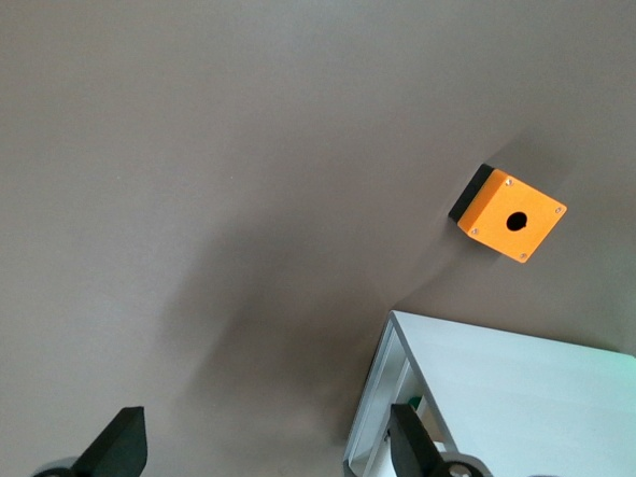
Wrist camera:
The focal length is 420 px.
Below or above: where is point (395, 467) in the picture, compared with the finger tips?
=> below
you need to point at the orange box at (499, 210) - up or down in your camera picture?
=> up
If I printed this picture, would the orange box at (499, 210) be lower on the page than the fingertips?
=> no
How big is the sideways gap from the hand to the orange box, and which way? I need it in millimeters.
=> 222 millimetres right
